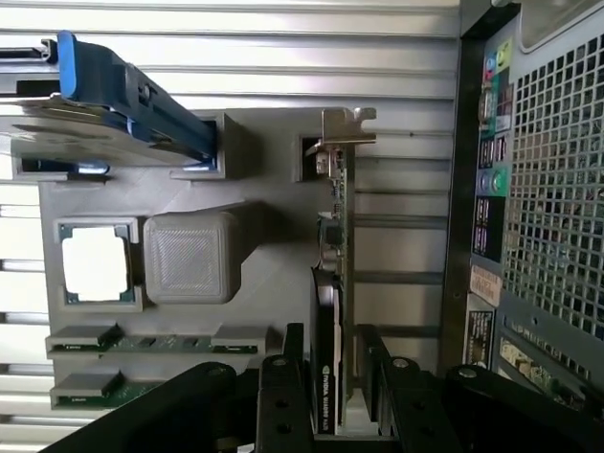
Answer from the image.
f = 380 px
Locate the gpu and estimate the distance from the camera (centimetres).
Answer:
(333, 285), 18 centimeters
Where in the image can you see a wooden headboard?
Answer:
not found
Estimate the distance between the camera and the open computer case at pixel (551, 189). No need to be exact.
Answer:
approx. 16 centimeters
